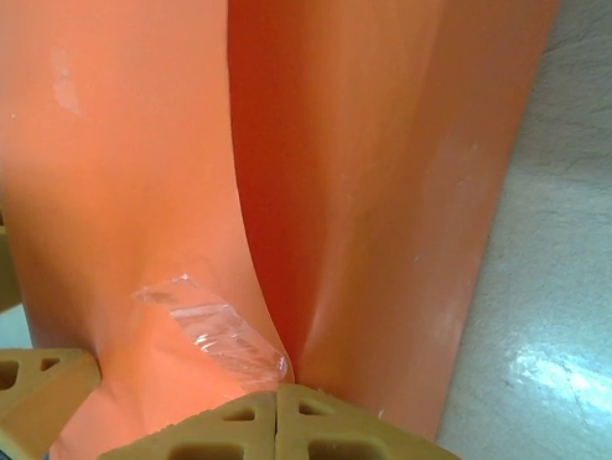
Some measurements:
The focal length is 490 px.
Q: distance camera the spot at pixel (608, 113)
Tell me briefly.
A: 11.0cm or so.
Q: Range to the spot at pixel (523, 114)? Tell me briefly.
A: 12.1cm from the camera.
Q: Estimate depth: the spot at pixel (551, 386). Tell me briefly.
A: The depth is 13.5cm.
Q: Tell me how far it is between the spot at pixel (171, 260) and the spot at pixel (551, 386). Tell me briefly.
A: It comes to 10.8cm.
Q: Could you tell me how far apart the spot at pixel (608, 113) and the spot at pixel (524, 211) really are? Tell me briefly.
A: Roughly 2.9cm.
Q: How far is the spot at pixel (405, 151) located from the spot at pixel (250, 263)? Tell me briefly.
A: approx 4.1cm
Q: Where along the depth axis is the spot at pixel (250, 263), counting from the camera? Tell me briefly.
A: It's 10.9cm away.
